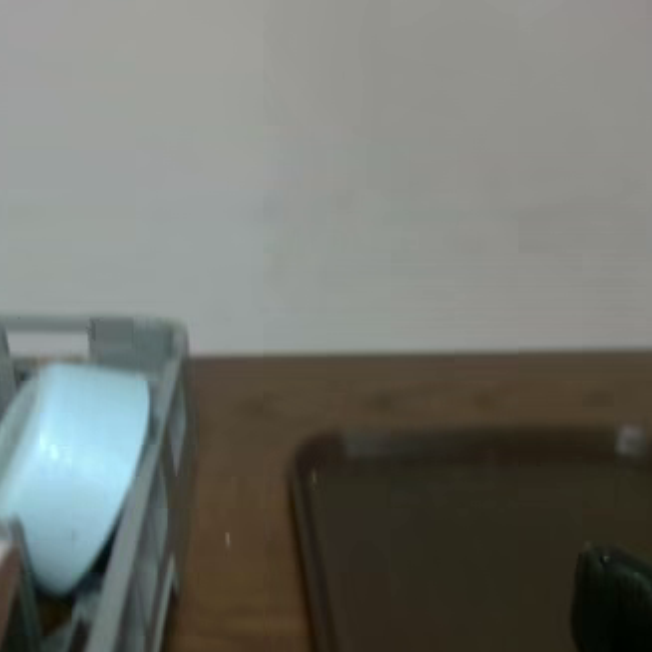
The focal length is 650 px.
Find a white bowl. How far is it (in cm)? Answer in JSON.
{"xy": [60, 459], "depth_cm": 28.6}
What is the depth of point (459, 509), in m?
0.428
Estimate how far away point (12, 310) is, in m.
0.607
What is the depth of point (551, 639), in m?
0.334
